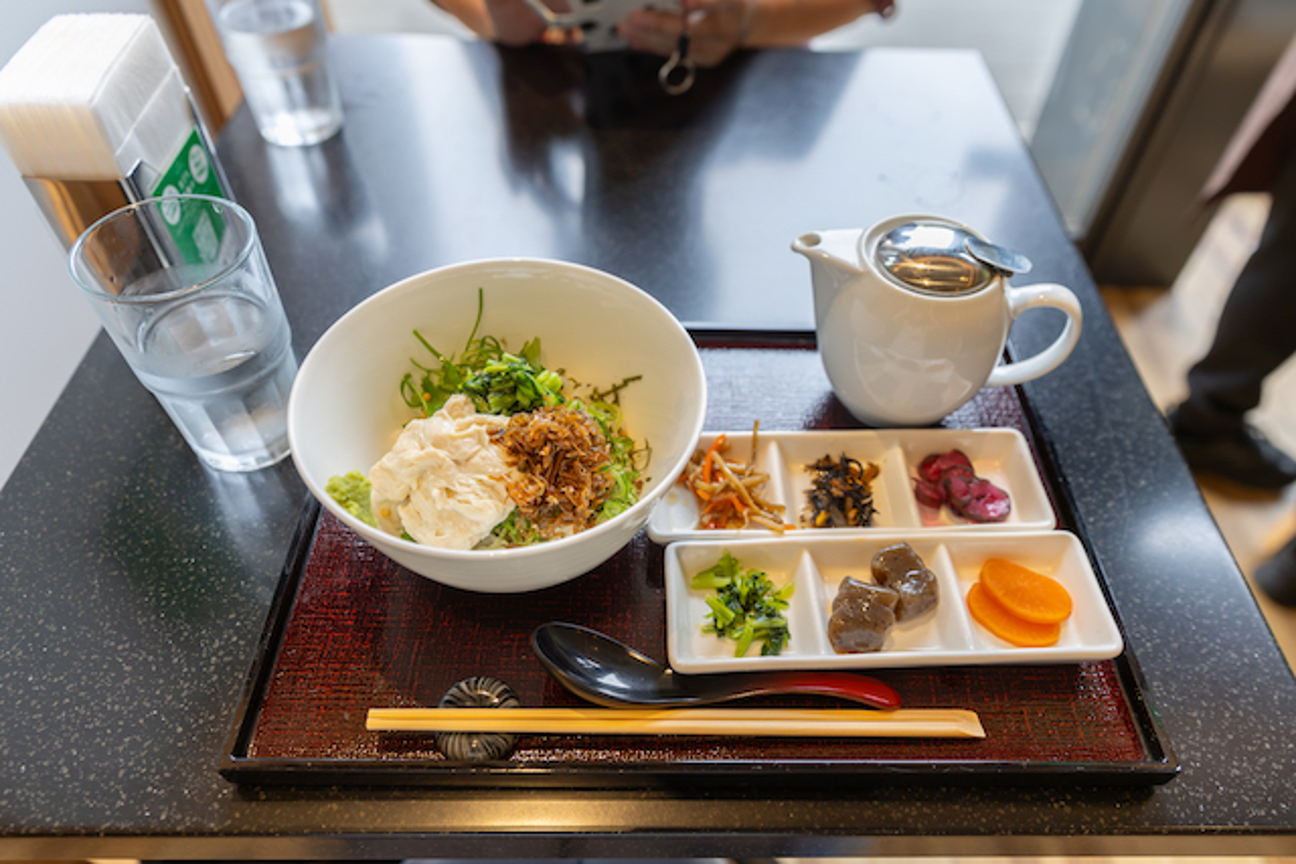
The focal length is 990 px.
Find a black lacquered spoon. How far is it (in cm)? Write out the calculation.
Position in the image: (669, 686)
Opposite edges: (535, 650), (896, 703)
Size in the image = √((896 − 535)² + (703 − 650)²) = 365 px
Actual size ≈ 13.6 cm
Distance from the camera = focal length × actual size ÷ size in the image = 990 × 13.6 ÷ 365 = 36.9 cm
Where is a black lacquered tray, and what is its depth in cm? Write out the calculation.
Position in the image: (456, 638)
Opposite edges: (254, 662), (1137, 670)
Size in the image = √((1137 − 254)² + (670 − 662)²) = 883 px
Actual size ≈ 33.9 cm
Distance from the camera = focal length × actual size ÷ size in the image = 990 × 33.9 ÷ 883 = 38.0 cm
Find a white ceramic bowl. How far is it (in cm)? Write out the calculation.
Position in the image: (515, 312)
Opposite edges: (288, 409), (705, 381)
Size in the image = √((705 − 288)² + (409 − 381)²) = 418 px
Actual size ≈ 17.9 cm
Distance from the camera = focal length × actual size ÷ size in the image = 990 × 17.9 ÷ 418 = 42.4 cm
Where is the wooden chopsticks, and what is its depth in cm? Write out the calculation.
Position in the image: (681, 721)
Opposite edges: (371, 721), (979, 721)
Size in the image = 979 − 371 = 608 px
Actual size ≈ 22.2 cm
Distance from the camera = focal length × actual size ÷ size in the image = 990 × 22.2 ÷ 608 = 36.1 cm
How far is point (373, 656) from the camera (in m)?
0.39
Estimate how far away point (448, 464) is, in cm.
38.5
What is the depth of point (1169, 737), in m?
0.38
